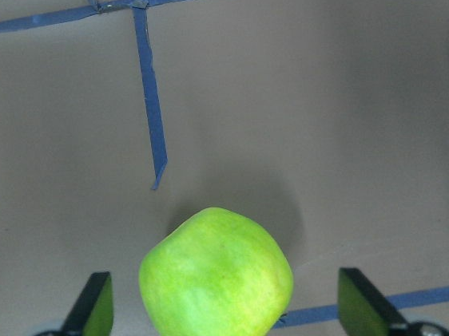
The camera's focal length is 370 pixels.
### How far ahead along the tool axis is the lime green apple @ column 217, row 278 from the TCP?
36 millimeters

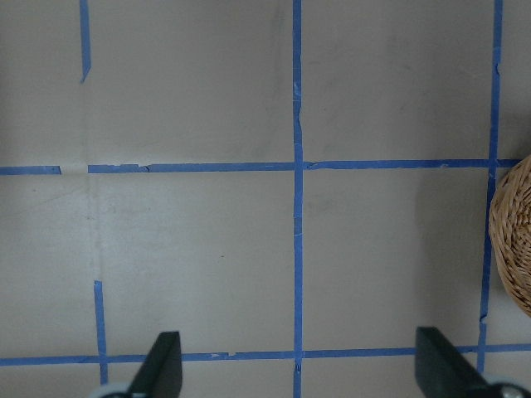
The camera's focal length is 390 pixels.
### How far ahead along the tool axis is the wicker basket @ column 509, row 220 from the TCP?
246 millimeters

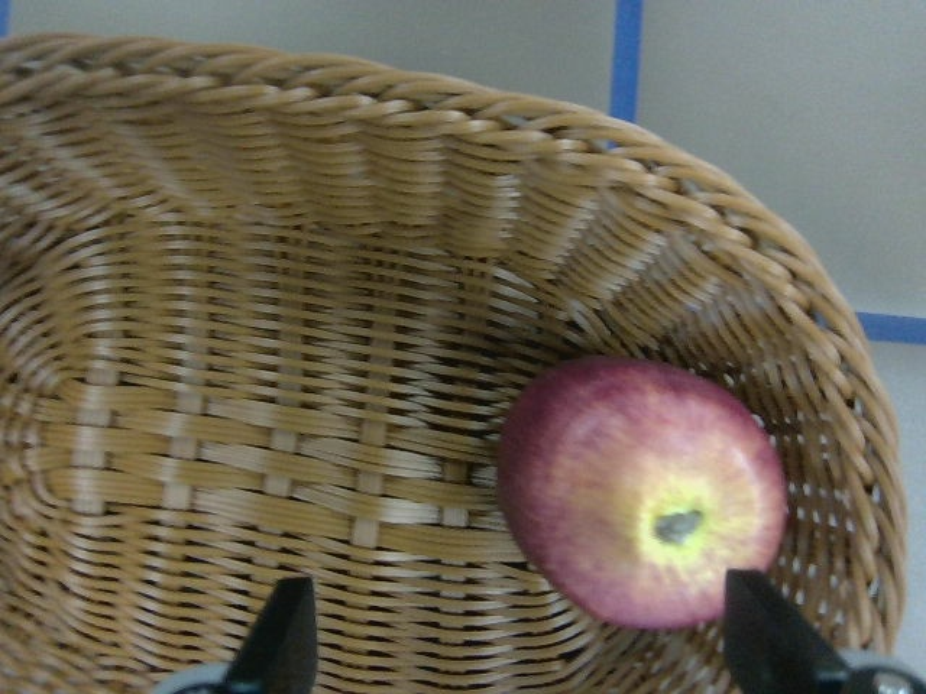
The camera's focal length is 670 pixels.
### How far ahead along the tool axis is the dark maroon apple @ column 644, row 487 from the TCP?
6 millimeters

